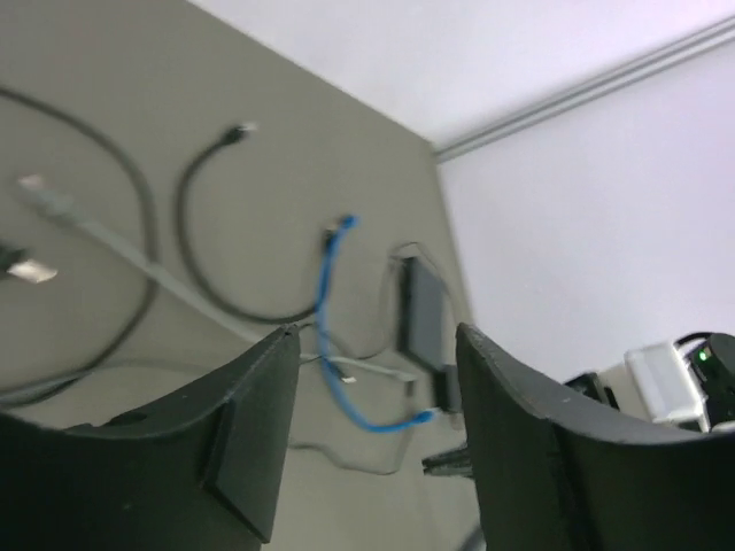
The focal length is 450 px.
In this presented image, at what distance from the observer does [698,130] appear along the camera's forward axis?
0.749 meters

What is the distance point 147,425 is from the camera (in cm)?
6.7

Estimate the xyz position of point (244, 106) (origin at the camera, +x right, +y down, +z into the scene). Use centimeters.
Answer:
(-14.4, -18.9, 49.6)

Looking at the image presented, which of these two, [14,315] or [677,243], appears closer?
[14,315]

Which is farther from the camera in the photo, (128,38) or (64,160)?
(128,38)

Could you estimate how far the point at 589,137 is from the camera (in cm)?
84.0

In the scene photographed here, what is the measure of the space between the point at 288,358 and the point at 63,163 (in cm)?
29.5

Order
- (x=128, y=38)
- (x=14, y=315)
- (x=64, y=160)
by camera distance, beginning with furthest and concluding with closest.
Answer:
1. (x=128, y=38)
2. (x=64, y=160)
3. (x=14, y=315)

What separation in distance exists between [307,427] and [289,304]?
0.128 metres

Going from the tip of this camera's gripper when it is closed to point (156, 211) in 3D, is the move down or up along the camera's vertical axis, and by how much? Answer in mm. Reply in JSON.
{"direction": "up", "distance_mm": 73}

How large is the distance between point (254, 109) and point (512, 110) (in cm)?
58.4

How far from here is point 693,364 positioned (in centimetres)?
29.8

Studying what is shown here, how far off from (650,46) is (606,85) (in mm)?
84

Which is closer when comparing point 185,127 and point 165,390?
point 165,390

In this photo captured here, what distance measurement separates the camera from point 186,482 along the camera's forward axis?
0.064 metres

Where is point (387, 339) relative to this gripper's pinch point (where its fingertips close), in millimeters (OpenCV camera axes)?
(19, 68, 476)

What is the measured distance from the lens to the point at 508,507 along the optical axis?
88 millimetres

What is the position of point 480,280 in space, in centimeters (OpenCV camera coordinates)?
(22.7, 0.9, 95.2)

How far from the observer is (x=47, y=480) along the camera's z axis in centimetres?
4.2

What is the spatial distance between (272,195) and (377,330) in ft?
0.748

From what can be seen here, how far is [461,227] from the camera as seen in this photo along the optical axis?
3.205 ft

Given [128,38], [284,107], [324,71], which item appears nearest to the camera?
[128,38]

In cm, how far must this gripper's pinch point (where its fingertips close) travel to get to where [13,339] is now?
25.4

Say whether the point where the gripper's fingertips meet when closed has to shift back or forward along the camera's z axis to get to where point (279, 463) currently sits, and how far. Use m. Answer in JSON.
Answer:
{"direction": "back", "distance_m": 0.028}

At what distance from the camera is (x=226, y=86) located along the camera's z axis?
481 millimetres

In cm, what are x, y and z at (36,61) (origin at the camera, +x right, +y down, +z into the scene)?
(-24.6, -15.7, 32.3)

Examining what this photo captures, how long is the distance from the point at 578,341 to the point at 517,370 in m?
0.836
